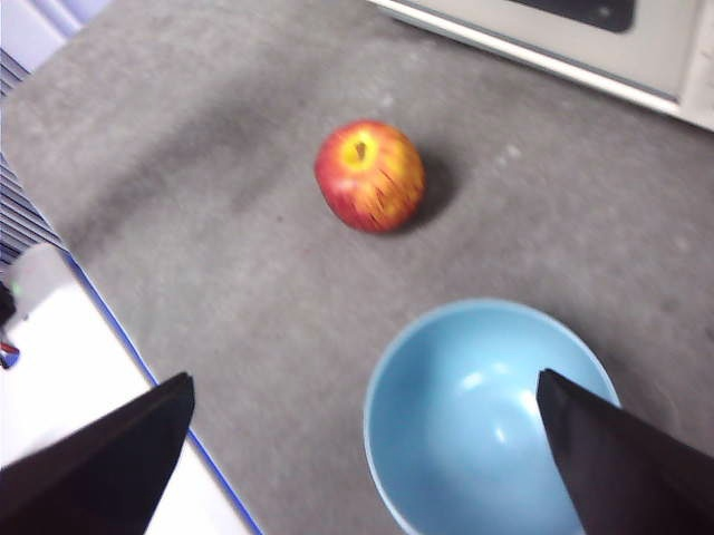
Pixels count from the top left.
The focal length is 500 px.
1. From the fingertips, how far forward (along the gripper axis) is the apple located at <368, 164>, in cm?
roughly 22.4 centimetres
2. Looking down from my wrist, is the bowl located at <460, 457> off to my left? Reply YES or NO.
NO
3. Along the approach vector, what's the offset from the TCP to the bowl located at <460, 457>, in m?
roughly 0.121 metres
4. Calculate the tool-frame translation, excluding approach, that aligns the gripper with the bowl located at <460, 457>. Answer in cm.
5.2 centimetres right, then 13.1 centimetres down
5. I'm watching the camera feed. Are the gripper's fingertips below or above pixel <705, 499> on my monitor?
above
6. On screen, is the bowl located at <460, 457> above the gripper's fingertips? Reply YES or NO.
NO
